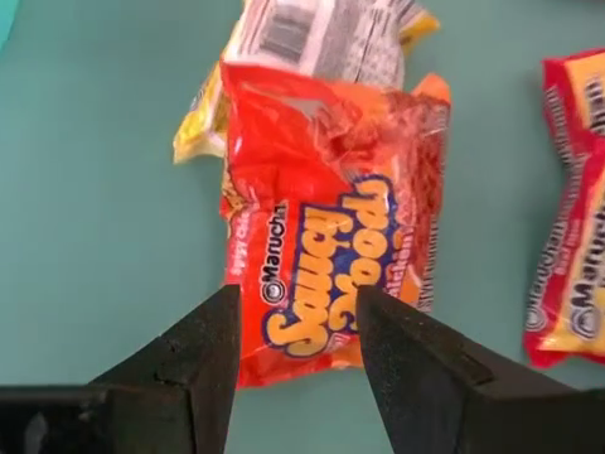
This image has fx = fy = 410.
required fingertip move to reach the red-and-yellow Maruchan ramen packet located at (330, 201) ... 19 mm right / 7 mm up / 74 mm forward
